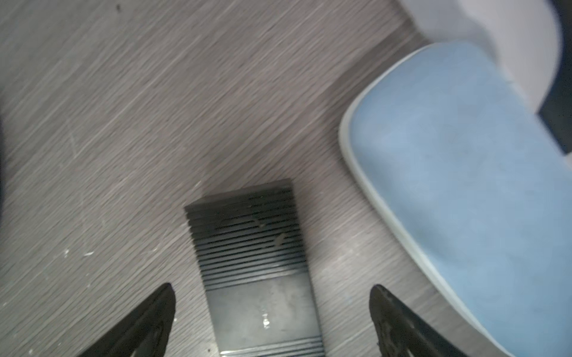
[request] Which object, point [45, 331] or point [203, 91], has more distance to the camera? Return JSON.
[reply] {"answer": "point [45, 331]"}
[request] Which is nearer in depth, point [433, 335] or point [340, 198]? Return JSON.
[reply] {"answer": "point [433, 335]"}
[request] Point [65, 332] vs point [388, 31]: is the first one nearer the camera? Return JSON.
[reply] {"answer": false}
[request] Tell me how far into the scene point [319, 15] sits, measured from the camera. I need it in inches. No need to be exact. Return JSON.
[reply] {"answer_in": 5}
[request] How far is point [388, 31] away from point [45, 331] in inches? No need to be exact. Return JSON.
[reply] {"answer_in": 13}
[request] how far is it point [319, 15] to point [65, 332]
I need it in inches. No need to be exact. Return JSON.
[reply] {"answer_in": 12}
